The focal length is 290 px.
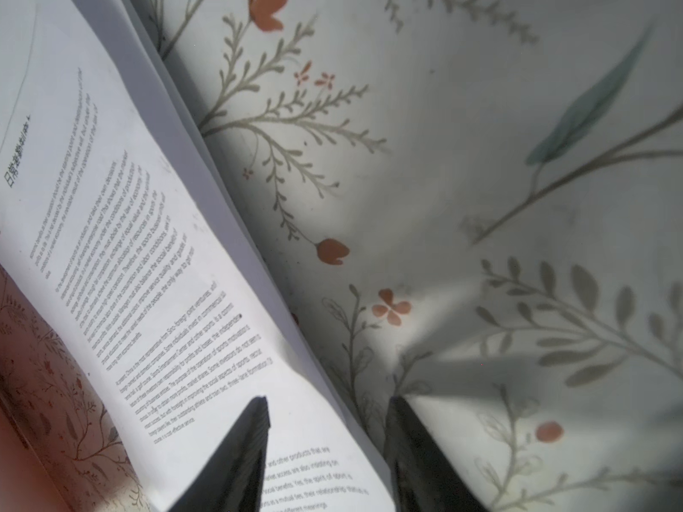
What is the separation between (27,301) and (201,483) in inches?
10.35

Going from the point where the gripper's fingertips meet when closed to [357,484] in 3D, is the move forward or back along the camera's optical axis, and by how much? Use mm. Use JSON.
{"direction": "forward", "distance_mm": 30}

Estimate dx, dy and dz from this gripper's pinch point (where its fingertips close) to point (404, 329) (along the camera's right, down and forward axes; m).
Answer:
(0.026, -0.026, 0.002)

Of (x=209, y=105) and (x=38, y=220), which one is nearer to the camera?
(x=209, y=105)

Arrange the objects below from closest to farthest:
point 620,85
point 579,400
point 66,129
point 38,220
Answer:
1. point 620,85
2. point 579,400
3. point 66,129
4. point 38,220

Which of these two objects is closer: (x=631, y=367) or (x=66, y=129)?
(x=631, y=367)

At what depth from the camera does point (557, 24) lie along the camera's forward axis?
63 mm

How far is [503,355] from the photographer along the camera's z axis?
87 mm

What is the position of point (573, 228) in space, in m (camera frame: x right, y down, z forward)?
(0.056, -0.006, 0.072)

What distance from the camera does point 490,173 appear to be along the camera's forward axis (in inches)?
2.95

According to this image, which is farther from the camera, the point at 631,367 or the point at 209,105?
the point at 209,105

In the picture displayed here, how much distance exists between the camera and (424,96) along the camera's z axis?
7.6 centimetres

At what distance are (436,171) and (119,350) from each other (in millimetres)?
200

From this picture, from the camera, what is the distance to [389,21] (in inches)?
2.90

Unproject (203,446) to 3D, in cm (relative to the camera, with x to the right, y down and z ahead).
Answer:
(-7.8, 10.1, 16.2)

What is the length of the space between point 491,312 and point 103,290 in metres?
0.194

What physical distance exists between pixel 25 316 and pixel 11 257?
0.173 feet

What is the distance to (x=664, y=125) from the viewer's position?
61mm

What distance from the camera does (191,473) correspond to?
0.177 meters

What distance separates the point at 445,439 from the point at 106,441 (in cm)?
27.0

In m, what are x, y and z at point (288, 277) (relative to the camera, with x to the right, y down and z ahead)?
(-0.021, 0.007, 0.109)

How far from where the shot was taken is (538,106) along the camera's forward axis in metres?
0.068

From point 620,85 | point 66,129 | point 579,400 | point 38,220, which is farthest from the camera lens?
point 38,220

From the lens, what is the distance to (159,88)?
0.327 ft

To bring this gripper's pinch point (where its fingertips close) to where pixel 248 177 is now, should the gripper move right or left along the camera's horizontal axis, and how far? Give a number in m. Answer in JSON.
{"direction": "left", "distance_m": 0.029}

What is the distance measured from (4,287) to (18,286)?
31 millimetres

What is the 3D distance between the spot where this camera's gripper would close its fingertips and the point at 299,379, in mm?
28
